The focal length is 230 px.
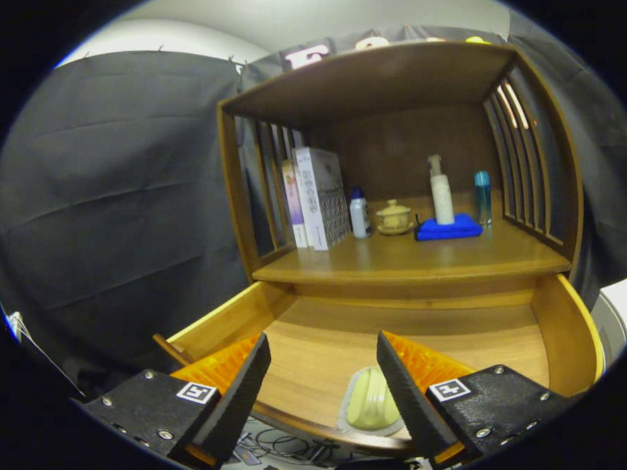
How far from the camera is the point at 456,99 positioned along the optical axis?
388 mm

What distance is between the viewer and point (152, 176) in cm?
73.6

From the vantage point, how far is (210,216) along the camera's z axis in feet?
3.08

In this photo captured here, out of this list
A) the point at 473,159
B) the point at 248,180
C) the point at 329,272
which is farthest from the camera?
the point at 248,180

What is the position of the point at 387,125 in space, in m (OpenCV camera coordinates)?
(0.196, -0.342, 0.538)

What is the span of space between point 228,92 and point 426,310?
146.7 centimetres

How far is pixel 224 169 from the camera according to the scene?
0.38 metres

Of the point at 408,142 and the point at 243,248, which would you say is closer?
the point at 243,248

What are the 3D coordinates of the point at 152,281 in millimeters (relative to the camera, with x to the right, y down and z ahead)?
(-611, 200, 707)

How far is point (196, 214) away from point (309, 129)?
61.3 centimetres

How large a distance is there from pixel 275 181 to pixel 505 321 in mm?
559

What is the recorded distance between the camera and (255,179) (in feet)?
3.43

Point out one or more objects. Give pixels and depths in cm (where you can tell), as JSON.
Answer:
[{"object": "countertop", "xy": [413, 261], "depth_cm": 32.5}, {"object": "wooden drawer", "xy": [558, 328]}, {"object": "small white bottle", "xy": [360, 214], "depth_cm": 51.0}, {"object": "blue bottle", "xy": [483, 197], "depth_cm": 40.2}, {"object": "blue cloth", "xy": [448, 228], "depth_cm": 39.9}, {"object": "cabinet stand books", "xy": [318, 197], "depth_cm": 46.6}]

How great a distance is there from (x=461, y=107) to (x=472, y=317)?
575mm

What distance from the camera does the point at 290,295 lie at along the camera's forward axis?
1.562 feet

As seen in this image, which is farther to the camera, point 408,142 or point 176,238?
point 176,238

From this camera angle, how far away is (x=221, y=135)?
365 mm

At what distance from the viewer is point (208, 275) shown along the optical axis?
910 millimetres
